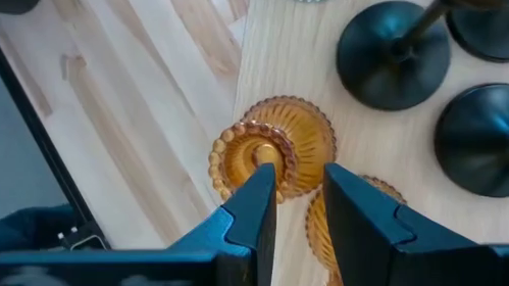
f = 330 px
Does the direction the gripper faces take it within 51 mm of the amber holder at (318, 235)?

no

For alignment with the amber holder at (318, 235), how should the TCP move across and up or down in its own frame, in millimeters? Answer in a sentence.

It's 16 mm to the right and 81 mm down in the gripper's frame.

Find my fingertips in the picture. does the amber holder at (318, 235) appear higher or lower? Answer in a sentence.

The amber holder at (318, 235) is lower in the picture.

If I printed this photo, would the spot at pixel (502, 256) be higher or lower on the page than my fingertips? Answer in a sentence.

In the photo, the spot at pixel (502, 256) appears lower than the fingertips.

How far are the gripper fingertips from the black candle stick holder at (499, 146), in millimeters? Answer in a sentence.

Measured from the fingertips, the black candle stick holder at (499, 146) is 133 mm away.

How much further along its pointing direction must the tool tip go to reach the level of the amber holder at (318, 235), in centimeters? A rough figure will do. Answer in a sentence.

Moving straight along its axis, the tool tip reaches the level of the amber holder at (318, 235) after 8 cm.

